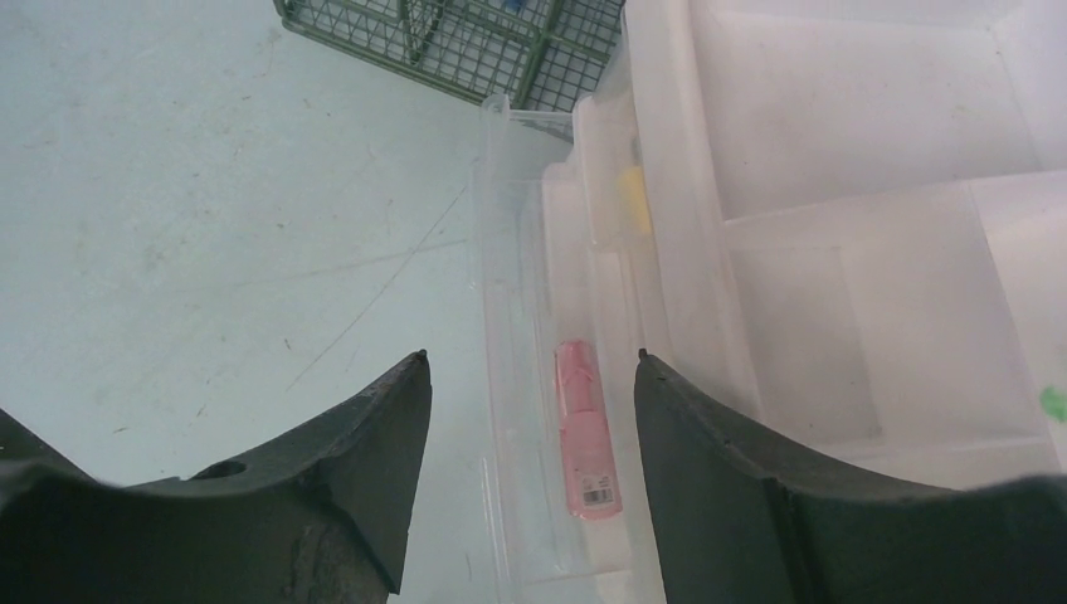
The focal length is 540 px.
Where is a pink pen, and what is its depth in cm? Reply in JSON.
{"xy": [594, 502], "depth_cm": 24.7}
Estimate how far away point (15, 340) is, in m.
0.294
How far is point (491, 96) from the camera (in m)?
0.393
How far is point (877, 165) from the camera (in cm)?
18.7
